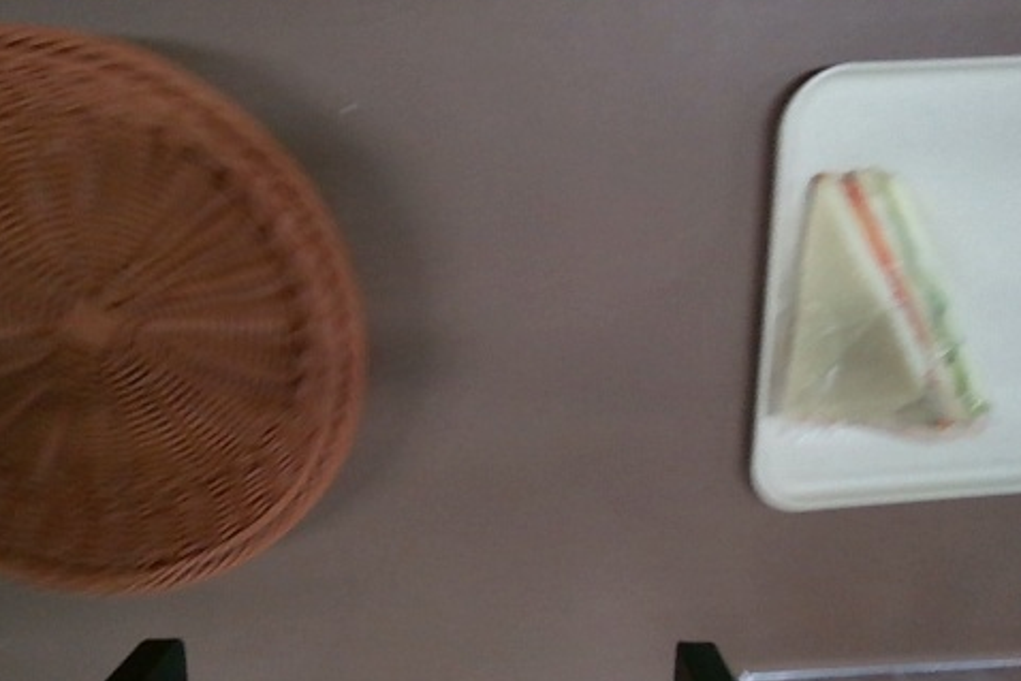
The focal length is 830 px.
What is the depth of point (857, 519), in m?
0.544
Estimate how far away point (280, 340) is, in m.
0.454
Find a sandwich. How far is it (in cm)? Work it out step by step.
Location: (872, 314)
Endpoints: (876, 428), (899, 182)
Size in the image = √((899 - 876)² + (428 - 182)²) = 247 px
Real size ≈ 15.0 cm
Distance = focal length · real size / size in the image = 830 · 15.0 / 247 = 50.4 cm
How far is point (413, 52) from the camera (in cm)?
41.6
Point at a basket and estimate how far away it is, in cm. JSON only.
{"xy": [67, 302], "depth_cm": 43.8}
